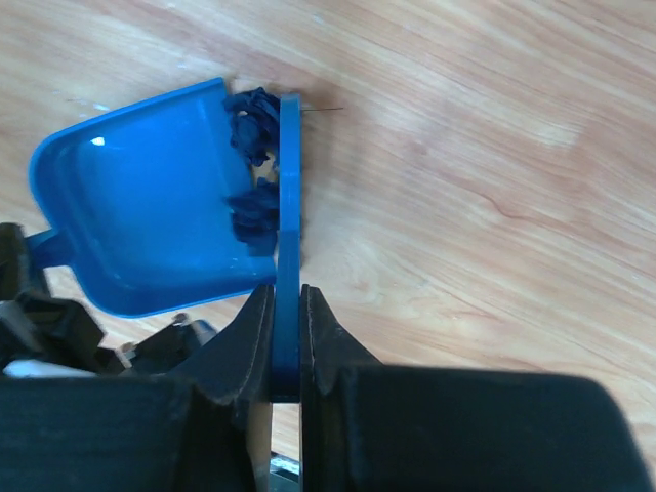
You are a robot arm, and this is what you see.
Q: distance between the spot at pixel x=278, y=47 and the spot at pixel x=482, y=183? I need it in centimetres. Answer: about 12.8 cm
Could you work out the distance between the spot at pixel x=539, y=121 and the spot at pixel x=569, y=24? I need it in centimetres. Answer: about 4.4 cm
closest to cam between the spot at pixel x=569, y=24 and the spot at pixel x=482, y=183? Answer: the spot at pixel x=569, y=24
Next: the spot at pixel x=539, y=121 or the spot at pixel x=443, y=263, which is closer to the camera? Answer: the spot at pixel x=539, y=121
